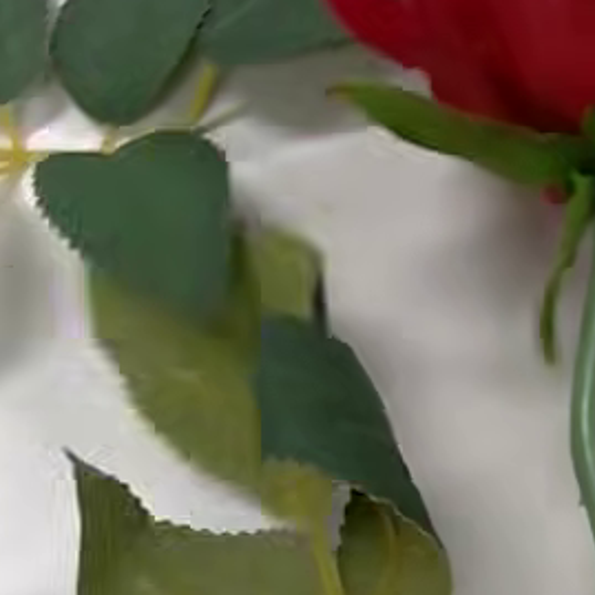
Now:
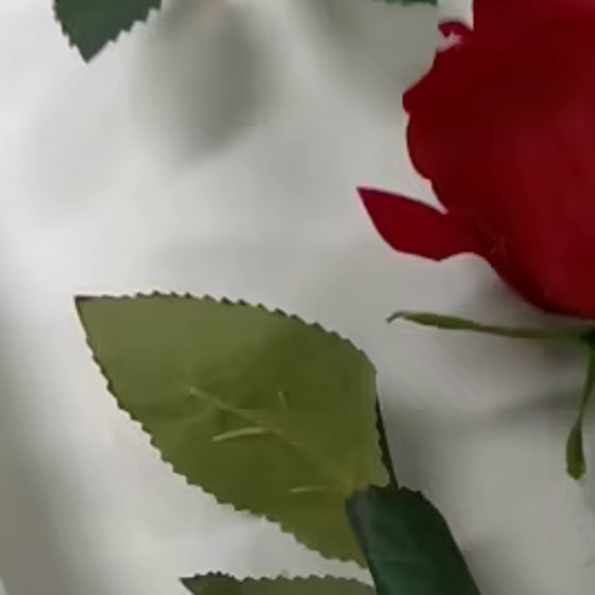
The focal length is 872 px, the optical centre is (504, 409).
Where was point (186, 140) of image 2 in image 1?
out of view
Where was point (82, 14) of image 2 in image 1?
out of view
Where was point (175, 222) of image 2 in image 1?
out of view
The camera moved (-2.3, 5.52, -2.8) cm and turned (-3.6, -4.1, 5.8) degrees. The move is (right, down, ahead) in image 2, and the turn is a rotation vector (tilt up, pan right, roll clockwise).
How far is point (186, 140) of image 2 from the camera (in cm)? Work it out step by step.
In image 1: out of view, so can't triangulate
Estimated depth ≈ 19.7 cm
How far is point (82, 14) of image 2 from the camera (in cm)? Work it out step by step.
In image 1: out of view, so can't triangulate
Estimated depth ≈ 17.6 cm
